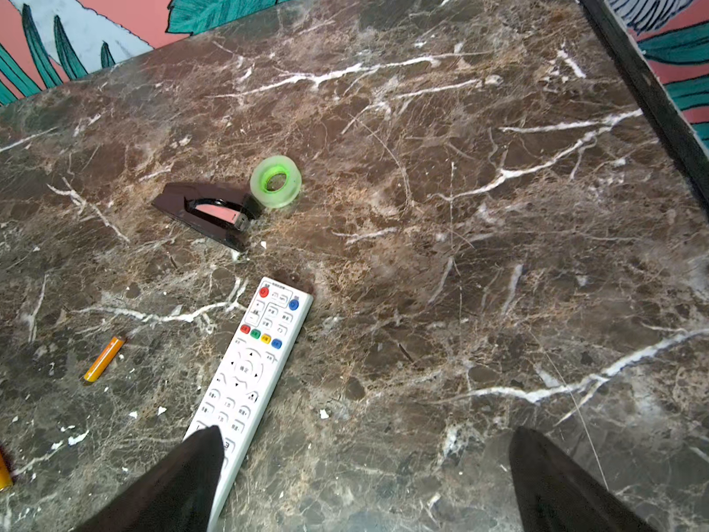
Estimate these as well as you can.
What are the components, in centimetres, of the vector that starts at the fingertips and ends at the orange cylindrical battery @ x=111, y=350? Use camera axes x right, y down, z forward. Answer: (-23.8, 1.5, 18.8)
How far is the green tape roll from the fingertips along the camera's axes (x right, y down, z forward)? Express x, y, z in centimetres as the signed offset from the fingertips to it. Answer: (-8.7, -15.5, 20.9)
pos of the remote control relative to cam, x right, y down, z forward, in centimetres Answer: (-9.2, 7.3, 23.8)
